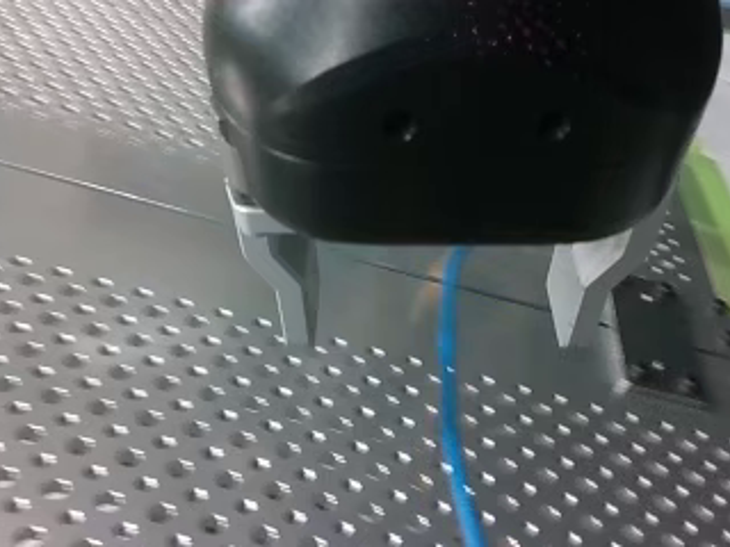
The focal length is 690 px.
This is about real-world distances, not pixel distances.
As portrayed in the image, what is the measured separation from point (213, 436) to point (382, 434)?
0.076m

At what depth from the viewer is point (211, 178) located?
428 mm

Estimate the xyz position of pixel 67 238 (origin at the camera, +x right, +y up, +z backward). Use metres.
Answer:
(-0.153, 0.018, -0.363)

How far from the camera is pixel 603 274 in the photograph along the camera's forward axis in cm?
14.8

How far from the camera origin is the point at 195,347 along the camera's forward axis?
12.94 inches

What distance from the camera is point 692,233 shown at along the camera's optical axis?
51.7 cm

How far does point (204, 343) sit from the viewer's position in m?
0.334

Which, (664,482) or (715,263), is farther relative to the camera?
(715,263)

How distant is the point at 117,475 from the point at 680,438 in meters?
0.275

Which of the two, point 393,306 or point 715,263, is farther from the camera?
point 715,263

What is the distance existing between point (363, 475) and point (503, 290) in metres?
0.163

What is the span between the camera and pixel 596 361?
38.6cm

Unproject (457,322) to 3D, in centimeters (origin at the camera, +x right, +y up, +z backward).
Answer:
(5.2, -2.7, -38.4)

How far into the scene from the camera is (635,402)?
36.9cm

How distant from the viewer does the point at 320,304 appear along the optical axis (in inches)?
14.54

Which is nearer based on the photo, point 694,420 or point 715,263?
point 694,420

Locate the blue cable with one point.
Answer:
(452, 399)

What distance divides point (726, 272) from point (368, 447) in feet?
1.053
